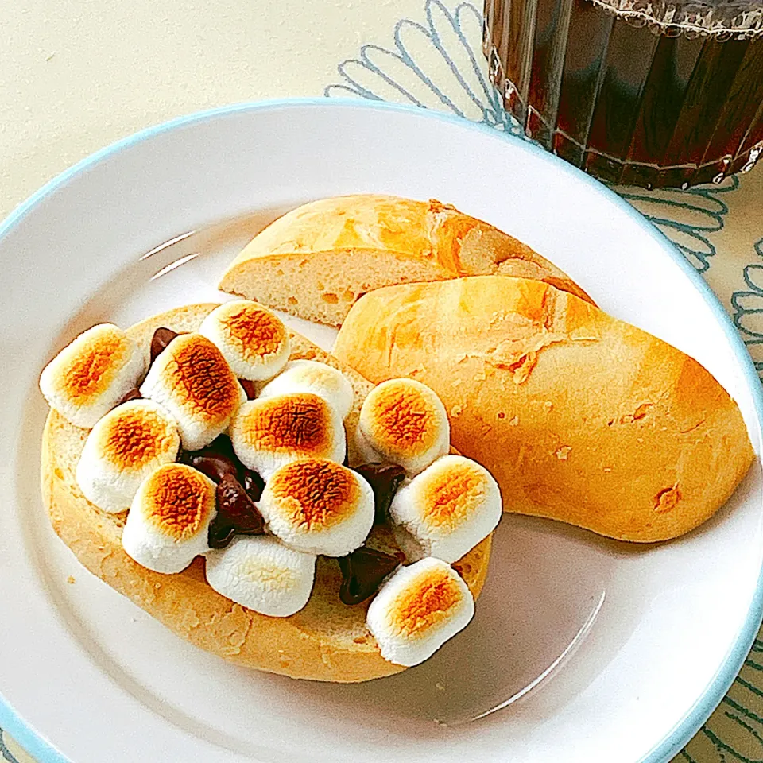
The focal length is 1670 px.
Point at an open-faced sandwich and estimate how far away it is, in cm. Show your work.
Position in the image: (265, 494)
Endpoints: (40, 380), (475, 596)
Apparent size = √((475 − 40)² + (596 − 380)²) = 486 px
True size ≈ 11.6 cm
Distance = focal length × true size / apparent size = 1670 × 11.6 / 486 = 39.9 cm
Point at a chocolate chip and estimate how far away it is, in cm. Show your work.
Position in the image: (234, 514)
Endpoints: (223, 548), (237, 479)
Apparent size = √((237 − 223)² + (548 − 479)²) = 70 px
True size ≈ 1.6 cm
Distance = focal length × true size / apparent size = 1670 × 1.6 / 70 = 38.2 cm
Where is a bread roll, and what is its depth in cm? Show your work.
Position in the image: (191, 594)
Endpoints: (44, 441), (397, 670)
Apparent size = √((397 − 44)² + (670 − 441)²) = 421 px
True size ≈ 10.1 cm
Distance = focal length × true size / apparent size = 1670 × 10.1 / 421 = 40.1 cm
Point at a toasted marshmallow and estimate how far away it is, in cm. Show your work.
Position in the image: (286, 431)
Endpoints: (230, 437), (343, 427)
Apparent size = √((343 − 230)² + (437 − 427)²) = 113 px
True size ≈ 2.7 cm
Distance = focal length × true size / apparent size = 1670 × 2.7 / 113 = 39.9 cm
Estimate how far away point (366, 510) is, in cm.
39.2
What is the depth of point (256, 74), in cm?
55.0
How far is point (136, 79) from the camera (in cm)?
54.5
